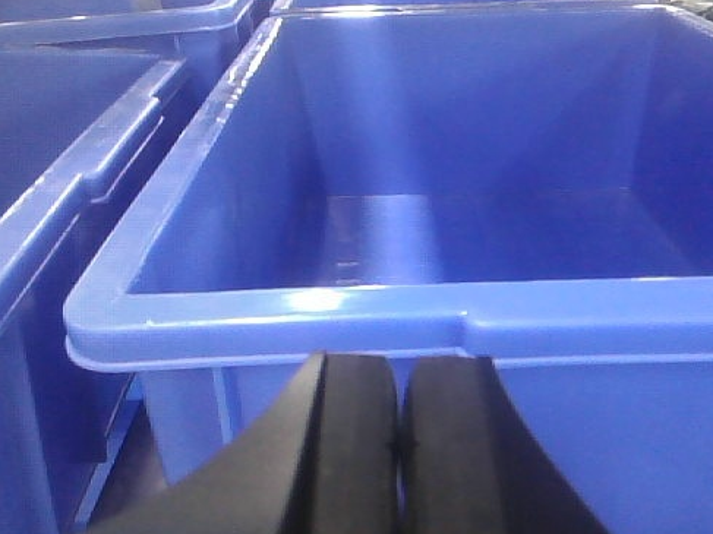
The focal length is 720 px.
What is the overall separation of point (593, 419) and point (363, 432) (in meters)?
0.155

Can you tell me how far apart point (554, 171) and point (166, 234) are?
0.471 m

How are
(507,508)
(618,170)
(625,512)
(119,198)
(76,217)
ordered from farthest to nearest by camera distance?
1. (618,170)
2. (119,198)
3. (76,217)
4. (625,512)
5. (507,508)

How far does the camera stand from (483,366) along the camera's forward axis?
0.117 metres

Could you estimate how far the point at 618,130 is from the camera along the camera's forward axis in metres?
0.638

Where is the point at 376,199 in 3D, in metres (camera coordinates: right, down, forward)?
(0.019, -0.063, 0.668)

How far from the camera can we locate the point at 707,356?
0.685ft

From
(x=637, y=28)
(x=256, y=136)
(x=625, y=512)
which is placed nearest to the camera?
(x=625, y=512)

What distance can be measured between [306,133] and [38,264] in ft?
1.247

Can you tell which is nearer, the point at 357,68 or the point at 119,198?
the point at 119,198

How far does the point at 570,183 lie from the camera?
66.3cm

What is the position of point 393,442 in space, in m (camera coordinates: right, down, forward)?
(0.005, 0.023, 0.095)

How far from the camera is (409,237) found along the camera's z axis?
60.3 centimetres

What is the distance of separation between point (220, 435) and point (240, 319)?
0.048 meters

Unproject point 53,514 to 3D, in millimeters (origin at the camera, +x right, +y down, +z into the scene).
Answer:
(-120, 98, 298)

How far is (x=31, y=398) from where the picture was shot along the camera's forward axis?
274mm

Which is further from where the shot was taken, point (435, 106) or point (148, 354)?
point (435, 106)

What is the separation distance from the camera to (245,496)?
0.078 m

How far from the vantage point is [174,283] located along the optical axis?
0.274 meters

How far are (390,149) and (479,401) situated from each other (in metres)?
0.565

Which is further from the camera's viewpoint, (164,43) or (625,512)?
(164,43)

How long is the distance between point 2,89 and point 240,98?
219 mm

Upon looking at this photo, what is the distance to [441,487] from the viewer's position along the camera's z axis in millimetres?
81
